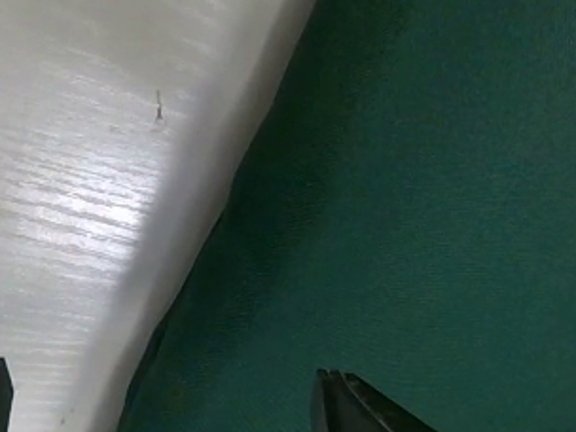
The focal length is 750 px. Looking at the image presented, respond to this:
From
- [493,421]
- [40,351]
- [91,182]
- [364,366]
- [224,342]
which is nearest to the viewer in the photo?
[91,182]

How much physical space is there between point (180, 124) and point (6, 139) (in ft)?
0.126

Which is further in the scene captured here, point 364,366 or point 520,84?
point 364,366

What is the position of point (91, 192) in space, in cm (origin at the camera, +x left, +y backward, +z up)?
(4.5, -16.7, 0.5)

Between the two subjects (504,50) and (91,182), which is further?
(504,50)

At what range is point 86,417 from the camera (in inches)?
8.17

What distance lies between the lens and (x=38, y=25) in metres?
0.141

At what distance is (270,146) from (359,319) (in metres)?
0.073

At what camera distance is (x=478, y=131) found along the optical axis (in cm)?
20.5

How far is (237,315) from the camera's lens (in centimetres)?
20.4

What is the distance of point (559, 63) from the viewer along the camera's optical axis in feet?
0.668

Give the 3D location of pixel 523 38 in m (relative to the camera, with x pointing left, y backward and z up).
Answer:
(-0.056, -0.193, 0.042)

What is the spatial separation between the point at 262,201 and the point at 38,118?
0.061m

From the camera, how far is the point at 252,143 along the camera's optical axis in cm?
18.0

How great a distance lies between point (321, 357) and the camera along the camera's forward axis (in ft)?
0.756

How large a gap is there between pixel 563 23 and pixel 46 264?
13.8cm

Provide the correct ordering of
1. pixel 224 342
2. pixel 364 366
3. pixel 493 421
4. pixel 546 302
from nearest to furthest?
pixel 224 342 < pixel 364 366 < pixel 546 302 < pixel 493 421

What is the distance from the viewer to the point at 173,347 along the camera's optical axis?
203 mm

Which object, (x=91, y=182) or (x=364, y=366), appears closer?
(x=91, y=182)

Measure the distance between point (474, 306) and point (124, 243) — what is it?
12.7 cm

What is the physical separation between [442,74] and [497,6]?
19 mm

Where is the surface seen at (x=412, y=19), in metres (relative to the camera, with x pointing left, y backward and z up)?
(-0.027, -0.177, 0.043)

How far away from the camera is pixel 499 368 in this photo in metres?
0.279
